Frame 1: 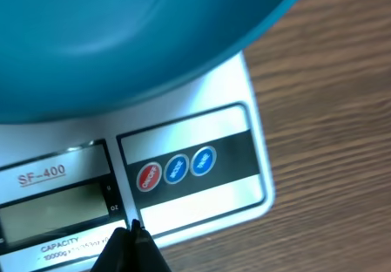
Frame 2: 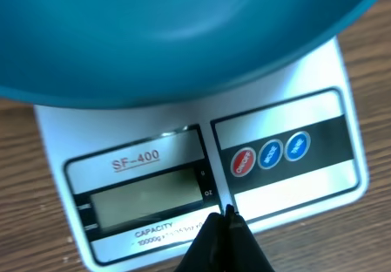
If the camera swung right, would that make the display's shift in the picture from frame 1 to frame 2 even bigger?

no

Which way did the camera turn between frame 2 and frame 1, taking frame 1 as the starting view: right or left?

left

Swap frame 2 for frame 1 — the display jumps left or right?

left

